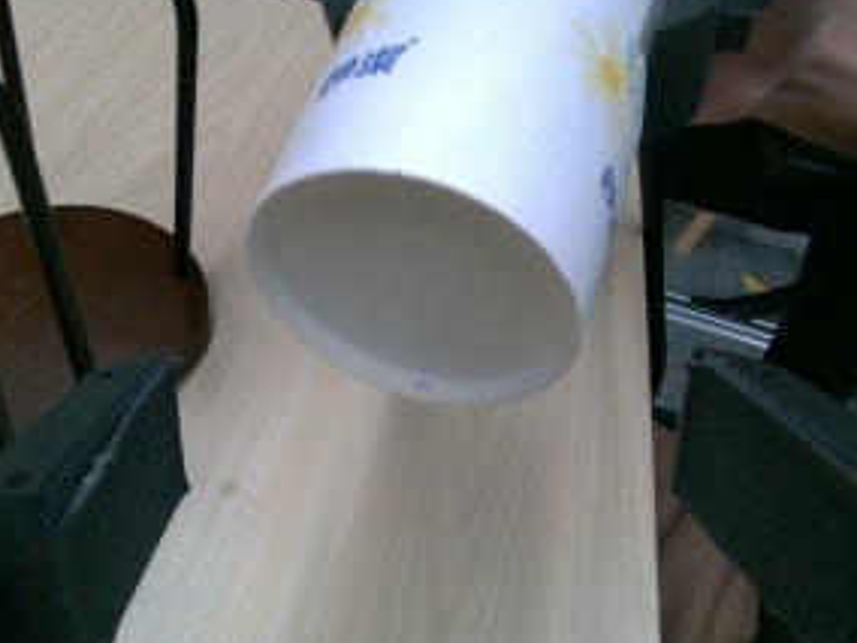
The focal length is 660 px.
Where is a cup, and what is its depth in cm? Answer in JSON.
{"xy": [433, 221], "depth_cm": 8.8}
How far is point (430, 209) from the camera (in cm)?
8.7
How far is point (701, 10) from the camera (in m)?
0.11
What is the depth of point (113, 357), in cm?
23.3
